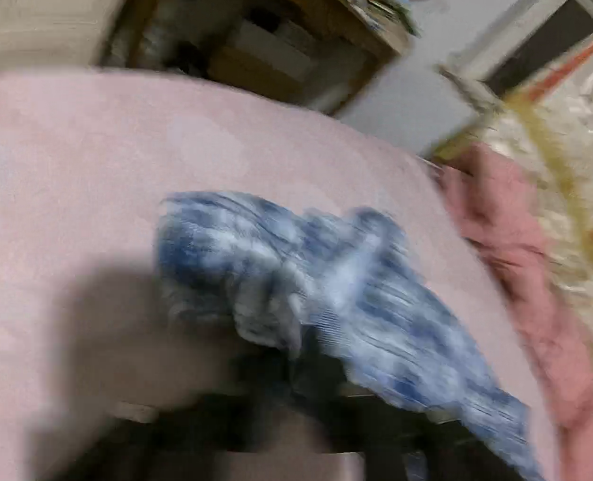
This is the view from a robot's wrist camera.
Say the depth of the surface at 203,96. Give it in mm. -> 203 millimetres
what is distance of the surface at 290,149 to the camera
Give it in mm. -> 241 millimetres
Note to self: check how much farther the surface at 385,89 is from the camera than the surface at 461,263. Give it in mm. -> 626 millimetres
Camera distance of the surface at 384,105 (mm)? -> 1085 millimetres
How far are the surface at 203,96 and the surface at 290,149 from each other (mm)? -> 86 millimetres
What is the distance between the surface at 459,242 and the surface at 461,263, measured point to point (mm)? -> 97 millimetres
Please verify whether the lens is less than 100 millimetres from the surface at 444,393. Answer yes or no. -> No
